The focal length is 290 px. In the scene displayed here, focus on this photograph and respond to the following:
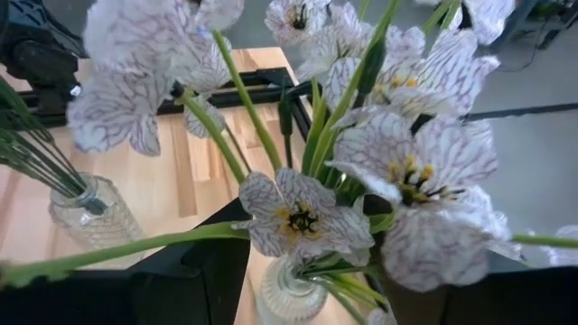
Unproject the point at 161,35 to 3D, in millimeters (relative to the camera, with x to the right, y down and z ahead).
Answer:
(-35, -34, 81)

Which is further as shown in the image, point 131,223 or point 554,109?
point 554,109

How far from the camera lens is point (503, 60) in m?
2.46

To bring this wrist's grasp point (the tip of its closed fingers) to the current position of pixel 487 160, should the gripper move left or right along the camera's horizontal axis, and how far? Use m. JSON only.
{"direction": "right", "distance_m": 0.038}

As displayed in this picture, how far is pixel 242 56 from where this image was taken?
63.1 cm

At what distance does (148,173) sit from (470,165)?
42.6cm

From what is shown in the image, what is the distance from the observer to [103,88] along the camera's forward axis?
0.08 meters

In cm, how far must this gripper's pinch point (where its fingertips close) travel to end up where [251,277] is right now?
26.8

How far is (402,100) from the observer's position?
100 millimetres

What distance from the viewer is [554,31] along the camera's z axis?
102.27 inches

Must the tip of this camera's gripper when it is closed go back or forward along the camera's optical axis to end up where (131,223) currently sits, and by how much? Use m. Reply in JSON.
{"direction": "forward", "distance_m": 0.195}

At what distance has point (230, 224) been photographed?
79mm

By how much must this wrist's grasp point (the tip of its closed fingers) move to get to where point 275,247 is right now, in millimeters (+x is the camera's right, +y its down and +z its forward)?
(-14, 7, -24)

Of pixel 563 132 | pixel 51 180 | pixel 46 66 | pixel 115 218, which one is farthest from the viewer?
pixel 563 132

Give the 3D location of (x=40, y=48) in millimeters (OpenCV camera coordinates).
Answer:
(-315, -141, 371)

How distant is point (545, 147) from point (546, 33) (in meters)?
1.47

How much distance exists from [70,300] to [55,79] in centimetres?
49.3

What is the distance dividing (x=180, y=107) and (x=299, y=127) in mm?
209

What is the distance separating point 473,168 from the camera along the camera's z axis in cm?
7.1

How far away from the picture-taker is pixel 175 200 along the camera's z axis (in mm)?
397

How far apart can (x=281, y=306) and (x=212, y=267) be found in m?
0.21

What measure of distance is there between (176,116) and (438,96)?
47.1 centimetres

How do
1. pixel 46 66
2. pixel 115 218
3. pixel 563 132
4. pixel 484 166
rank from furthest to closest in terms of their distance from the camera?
pixel 563 132, pixel 46 66, pixel 115 218, pixel 484 166

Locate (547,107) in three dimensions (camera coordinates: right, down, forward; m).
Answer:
(1.891, -0.373, 2.112)

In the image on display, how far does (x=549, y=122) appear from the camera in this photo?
79.62 inches

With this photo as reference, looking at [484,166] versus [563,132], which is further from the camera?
[563,132]
